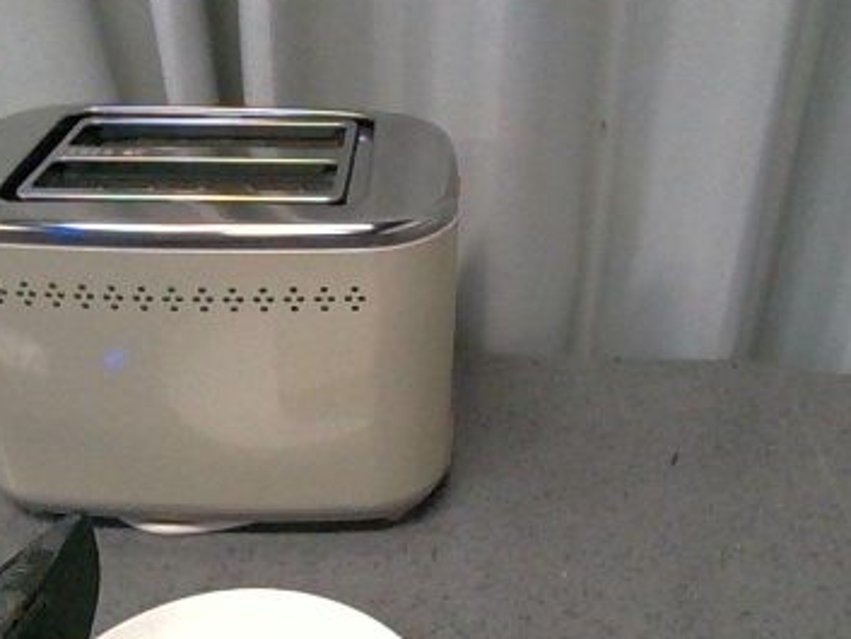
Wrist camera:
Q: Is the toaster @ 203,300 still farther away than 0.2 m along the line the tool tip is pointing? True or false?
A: true
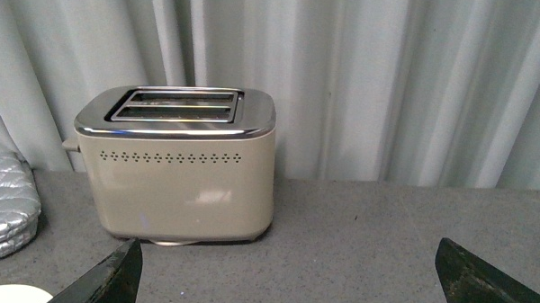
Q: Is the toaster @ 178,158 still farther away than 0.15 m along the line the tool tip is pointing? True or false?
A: true
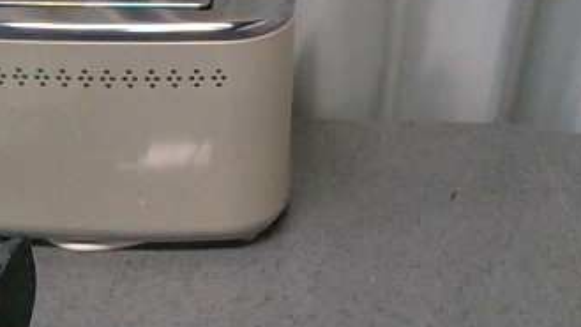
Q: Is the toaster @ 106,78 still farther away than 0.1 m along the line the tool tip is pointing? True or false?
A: true
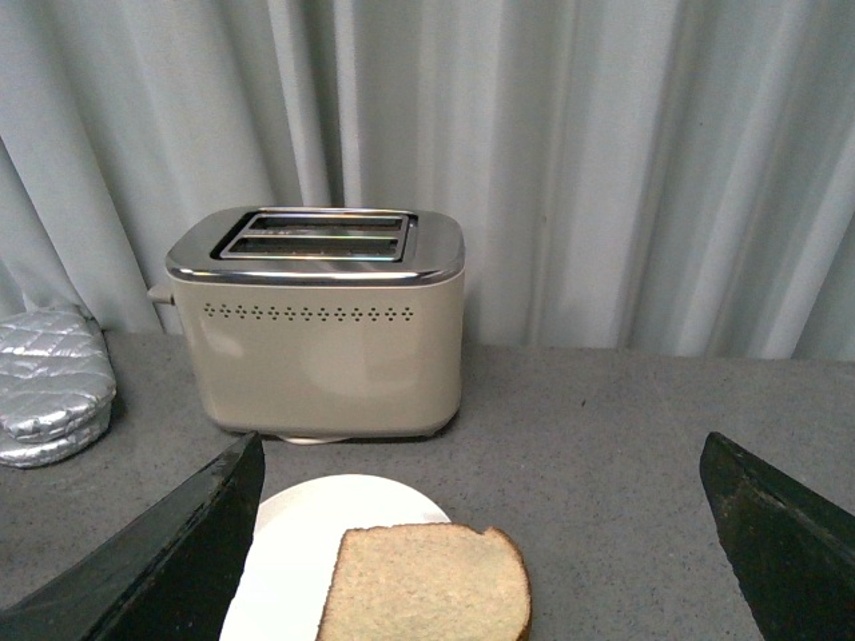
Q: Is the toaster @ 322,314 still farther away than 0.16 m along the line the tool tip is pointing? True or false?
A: true
